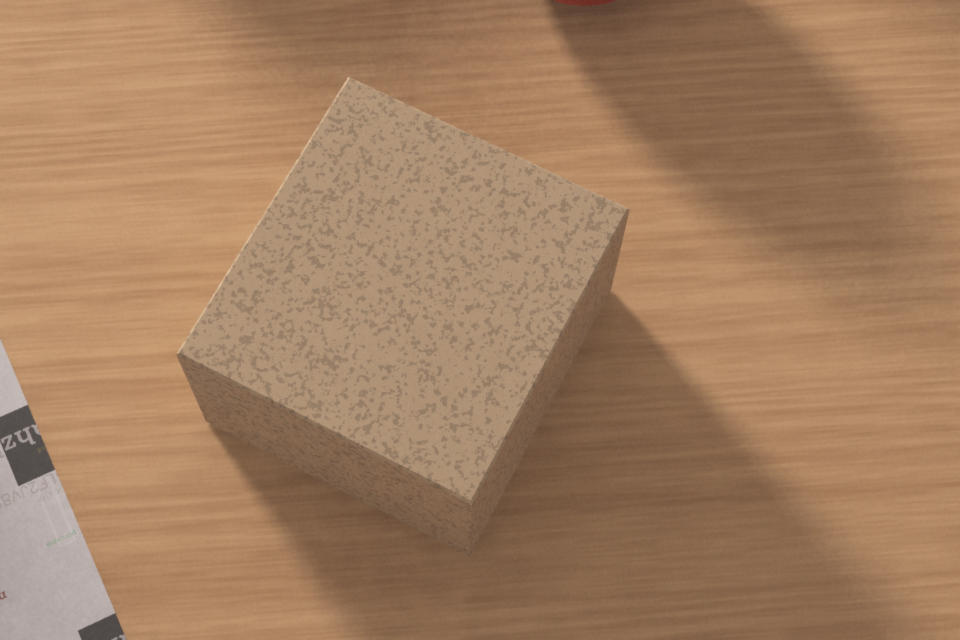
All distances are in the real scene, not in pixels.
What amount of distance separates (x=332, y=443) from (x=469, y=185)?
3.61 inches

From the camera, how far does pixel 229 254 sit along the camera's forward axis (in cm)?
59.7

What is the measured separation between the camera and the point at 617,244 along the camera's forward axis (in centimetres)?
54.6

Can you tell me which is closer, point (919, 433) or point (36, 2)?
point (919, 433)

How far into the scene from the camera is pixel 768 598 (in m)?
0.56

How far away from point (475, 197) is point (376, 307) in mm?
48

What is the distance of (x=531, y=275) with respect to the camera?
0.52 m

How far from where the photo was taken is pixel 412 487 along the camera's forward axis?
0.51 meters

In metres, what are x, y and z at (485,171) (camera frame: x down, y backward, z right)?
(-0.047, -0.535, 0.002)

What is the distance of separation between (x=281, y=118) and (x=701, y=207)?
0.508ft

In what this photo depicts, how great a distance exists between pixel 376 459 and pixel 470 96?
0.17m

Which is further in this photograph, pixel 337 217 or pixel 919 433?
pixel 919 433

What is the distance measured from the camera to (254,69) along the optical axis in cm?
62.3

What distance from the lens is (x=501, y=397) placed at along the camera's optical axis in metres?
0.51

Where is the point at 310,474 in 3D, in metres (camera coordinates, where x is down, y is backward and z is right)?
(0.052, -0.567, -0.057)

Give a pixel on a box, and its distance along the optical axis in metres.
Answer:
(405, 313), 0.517 metres

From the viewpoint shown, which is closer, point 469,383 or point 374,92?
point 469,383

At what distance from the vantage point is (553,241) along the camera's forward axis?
52.6 centimetres
